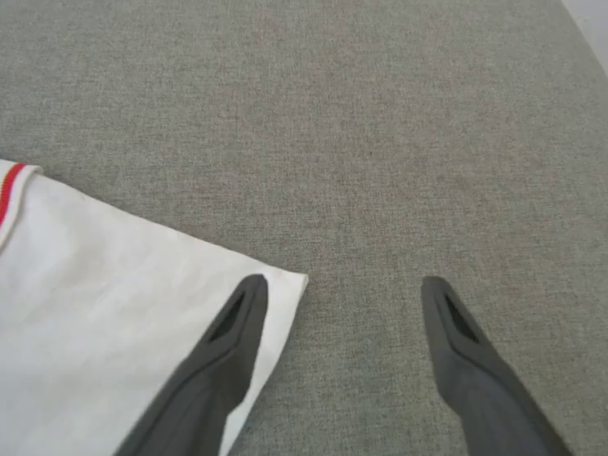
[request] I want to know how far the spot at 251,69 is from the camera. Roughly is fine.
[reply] 23 centimeters
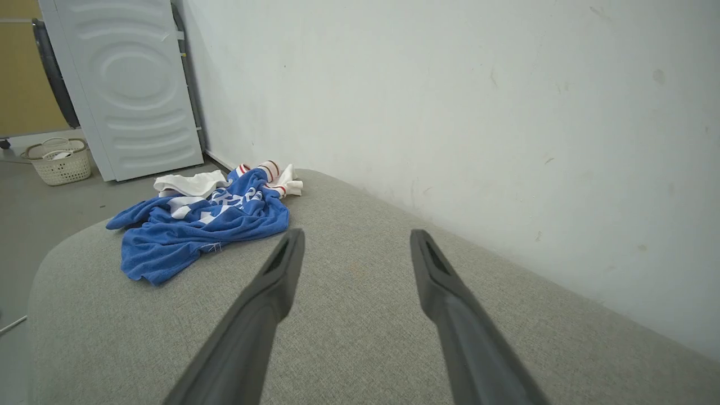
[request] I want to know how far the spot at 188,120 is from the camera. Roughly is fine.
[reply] 151 centimeters
